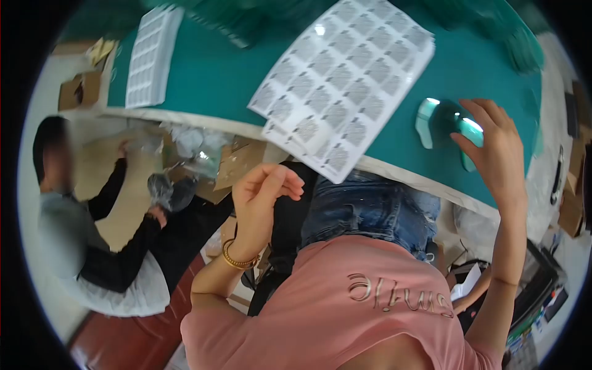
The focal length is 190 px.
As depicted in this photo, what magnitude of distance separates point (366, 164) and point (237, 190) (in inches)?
7.16

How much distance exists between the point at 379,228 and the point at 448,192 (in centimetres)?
14.1

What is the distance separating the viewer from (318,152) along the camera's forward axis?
25.4cm

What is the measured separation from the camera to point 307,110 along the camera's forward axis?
237 millimetres

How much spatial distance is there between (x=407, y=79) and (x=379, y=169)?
0.140 m

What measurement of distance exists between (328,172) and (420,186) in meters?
0.152

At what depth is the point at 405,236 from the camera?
1.064 ft

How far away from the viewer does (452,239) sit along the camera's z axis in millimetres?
1245

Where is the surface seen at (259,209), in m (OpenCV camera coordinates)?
(-0.052, 0.024, 0.199)

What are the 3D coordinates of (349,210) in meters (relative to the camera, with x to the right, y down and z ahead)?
(0.077, 0.044, 0.349)

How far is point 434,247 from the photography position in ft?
1.406

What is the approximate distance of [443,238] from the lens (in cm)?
127.5

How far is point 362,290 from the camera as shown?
0.557 ft

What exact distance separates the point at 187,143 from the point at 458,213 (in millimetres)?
1463

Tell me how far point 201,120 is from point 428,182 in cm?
40.3

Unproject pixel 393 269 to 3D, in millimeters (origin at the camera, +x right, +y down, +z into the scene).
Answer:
(97, 94, 187)

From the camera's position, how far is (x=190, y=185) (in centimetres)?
64.1

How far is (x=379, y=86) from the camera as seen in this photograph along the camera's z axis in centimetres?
20.1
